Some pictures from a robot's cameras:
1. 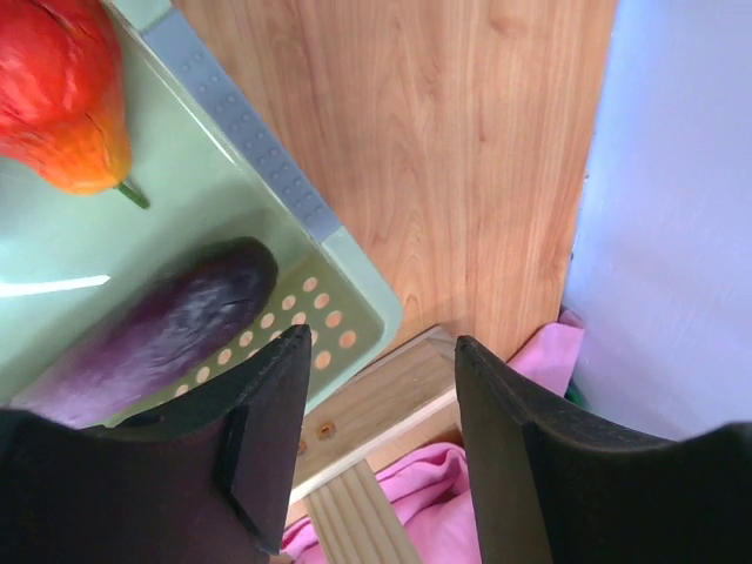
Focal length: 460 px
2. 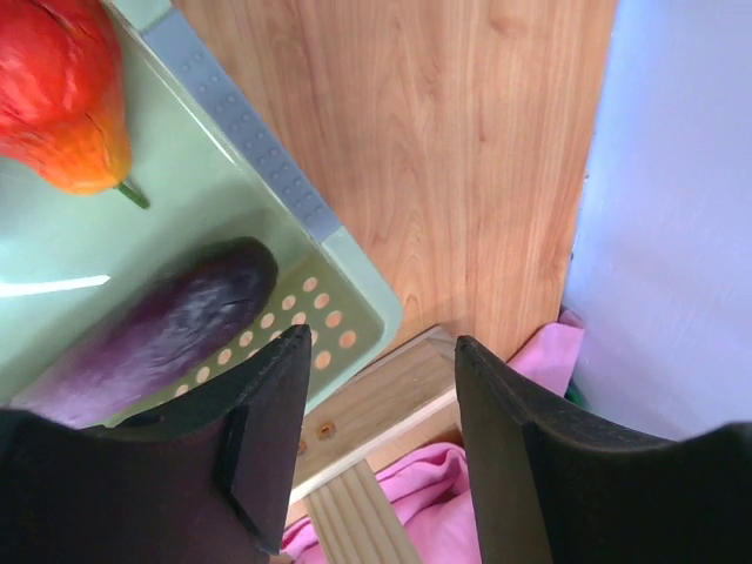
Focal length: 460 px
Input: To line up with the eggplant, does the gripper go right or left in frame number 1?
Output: left
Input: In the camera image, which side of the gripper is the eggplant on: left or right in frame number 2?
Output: left
